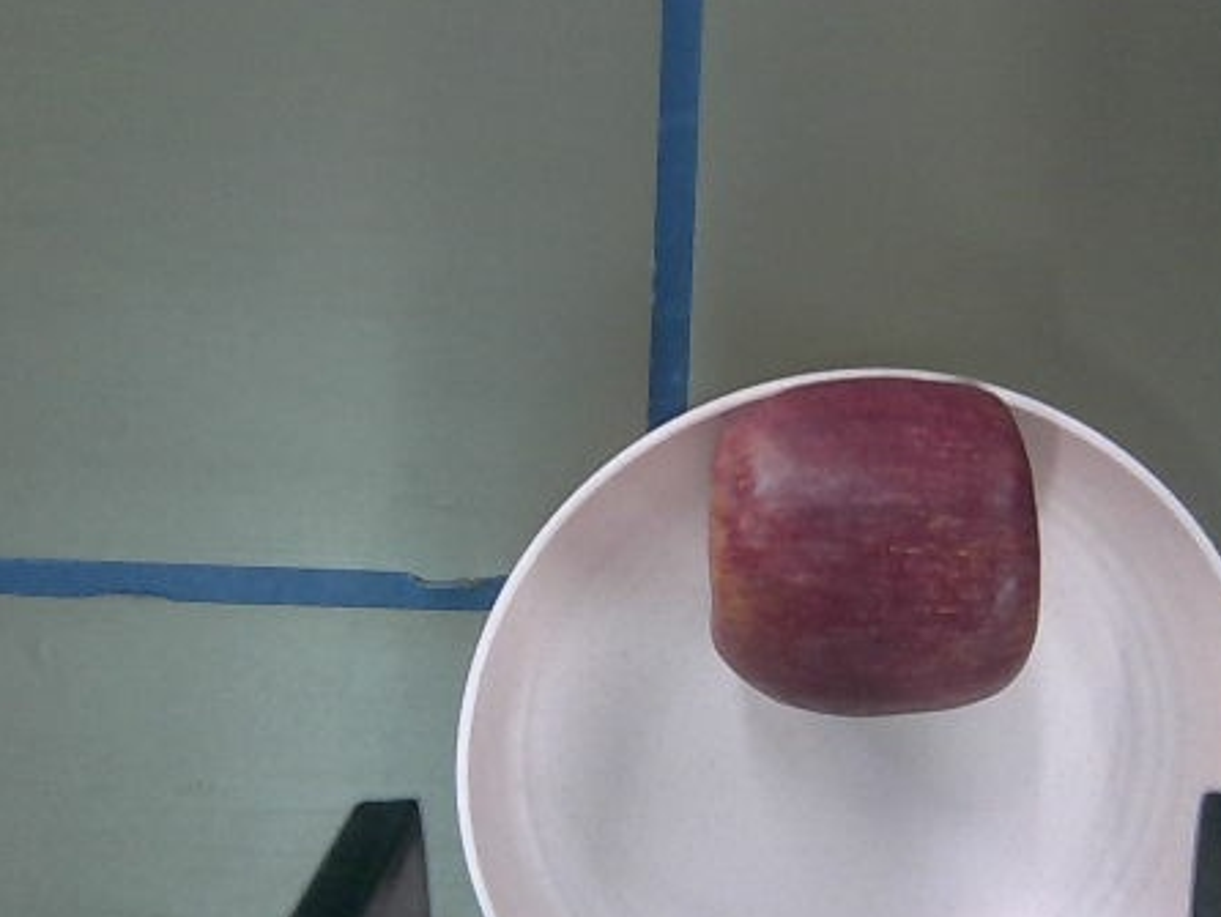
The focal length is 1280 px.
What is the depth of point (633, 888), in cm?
33.0
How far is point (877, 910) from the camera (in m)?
0.335
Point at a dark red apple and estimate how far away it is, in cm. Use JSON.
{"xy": [877, 540], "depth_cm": 24.4}
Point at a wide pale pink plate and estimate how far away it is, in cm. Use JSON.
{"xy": [860, 915], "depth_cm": 33.5}
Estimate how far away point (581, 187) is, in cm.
31.2
